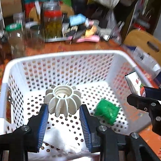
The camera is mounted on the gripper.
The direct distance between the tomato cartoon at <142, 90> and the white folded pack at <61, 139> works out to 20.1 centimeters.
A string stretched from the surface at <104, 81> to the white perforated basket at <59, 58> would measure 17.6 centimeters.
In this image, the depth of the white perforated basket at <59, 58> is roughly 24.6 centimeters.
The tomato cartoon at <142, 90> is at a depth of 16.7 centimeters.
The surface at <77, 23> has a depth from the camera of 53.4 centimeters.
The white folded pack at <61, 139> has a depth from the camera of 23.0 centimeters.
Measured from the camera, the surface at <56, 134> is 23.6 centimeters away.
